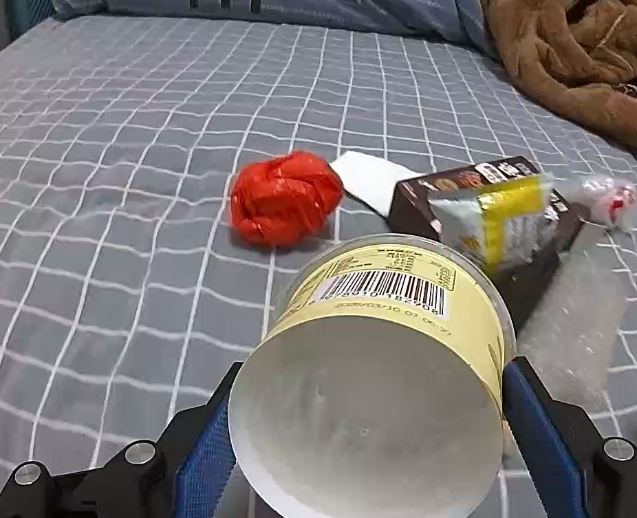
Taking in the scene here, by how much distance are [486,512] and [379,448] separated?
0.567 feet

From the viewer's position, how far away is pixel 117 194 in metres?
0.353

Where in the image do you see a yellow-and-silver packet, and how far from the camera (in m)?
[497,225], 0.243 m

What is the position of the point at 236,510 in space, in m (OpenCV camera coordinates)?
(-0.048, 0.133, 0.196)

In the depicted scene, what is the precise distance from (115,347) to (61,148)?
0.905 ft

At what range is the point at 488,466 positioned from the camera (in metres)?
0.082

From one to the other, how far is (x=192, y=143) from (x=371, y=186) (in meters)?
0.191

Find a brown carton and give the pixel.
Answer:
(417, 200)

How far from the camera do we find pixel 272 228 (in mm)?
304

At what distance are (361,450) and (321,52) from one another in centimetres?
70.3

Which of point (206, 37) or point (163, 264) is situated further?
point (206, 37)

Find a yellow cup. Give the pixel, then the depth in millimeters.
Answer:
[382, 365], 85 millimeters

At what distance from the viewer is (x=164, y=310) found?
0.271 meters

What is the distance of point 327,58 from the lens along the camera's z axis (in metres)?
0.649

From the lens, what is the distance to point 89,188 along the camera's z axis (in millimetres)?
356

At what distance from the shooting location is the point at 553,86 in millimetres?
615

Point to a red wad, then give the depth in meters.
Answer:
[283,200], 0.293 meters

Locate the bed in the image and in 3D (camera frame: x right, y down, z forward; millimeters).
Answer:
[36, 200], at (-273, -55, 337)

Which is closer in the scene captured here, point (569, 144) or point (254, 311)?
point (254, 311)

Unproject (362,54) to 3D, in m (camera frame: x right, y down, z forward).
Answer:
(0.069, -0.362, 0.684)

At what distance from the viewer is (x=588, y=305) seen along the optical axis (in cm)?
25.9

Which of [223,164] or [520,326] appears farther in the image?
[223,164]
